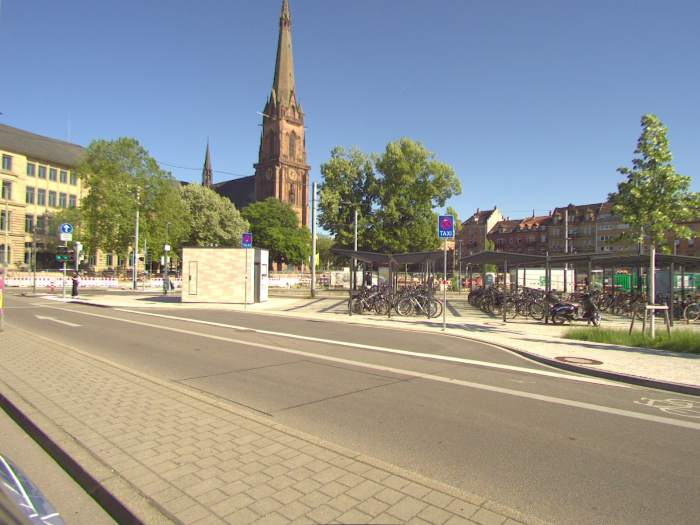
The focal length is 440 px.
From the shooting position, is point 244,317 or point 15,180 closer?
point 244,317

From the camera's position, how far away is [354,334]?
1156 centimetres

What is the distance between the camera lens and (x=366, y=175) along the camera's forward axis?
66025 millimetres

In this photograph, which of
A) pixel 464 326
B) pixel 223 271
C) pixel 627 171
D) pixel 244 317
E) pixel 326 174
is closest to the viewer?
pixel 627 171

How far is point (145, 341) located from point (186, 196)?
222ft

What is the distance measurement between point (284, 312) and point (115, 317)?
629 centimetres

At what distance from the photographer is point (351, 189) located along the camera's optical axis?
62.4 meters

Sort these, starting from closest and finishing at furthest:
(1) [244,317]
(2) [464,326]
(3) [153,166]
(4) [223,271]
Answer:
(2) [464,326] → (1) [244,317] → (4) [223,271] → (3) [153,166]

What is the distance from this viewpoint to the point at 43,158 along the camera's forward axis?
233 ft

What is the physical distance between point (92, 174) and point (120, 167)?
814cm

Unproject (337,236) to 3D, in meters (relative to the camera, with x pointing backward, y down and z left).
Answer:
(-64.57, -3.68, 1.75)

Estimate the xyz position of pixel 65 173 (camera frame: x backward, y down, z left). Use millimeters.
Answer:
(-75658, -14793, 48535)

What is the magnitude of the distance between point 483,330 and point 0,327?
42.3 feet

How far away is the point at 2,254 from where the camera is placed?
217 ft

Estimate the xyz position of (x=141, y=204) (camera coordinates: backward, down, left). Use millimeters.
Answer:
(-65624, -8401, 30958)

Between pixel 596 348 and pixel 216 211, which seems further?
pixel 216 211

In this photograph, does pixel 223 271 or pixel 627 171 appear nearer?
pixel 627 171

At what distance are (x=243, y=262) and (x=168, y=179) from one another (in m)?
50.8

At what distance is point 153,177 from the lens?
64.2 metres

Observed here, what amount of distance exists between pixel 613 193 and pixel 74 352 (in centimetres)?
1314

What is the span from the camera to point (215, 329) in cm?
1258

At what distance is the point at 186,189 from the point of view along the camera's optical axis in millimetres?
73290

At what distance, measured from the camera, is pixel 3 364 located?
6534mm
